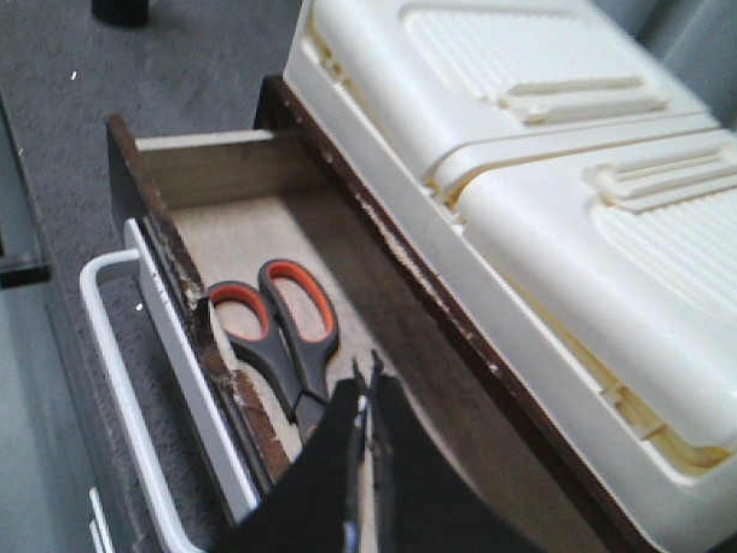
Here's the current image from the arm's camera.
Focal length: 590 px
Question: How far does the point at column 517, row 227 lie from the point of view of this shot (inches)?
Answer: 9.3 in

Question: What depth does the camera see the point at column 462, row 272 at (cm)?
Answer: 25.9 cm

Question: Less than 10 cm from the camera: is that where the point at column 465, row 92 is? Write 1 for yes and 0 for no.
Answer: 0

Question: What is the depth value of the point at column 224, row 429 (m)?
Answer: 0.235 m

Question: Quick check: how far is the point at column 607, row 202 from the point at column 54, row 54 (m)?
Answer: 0.646 m

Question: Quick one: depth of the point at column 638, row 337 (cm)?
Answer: 19.9 cm

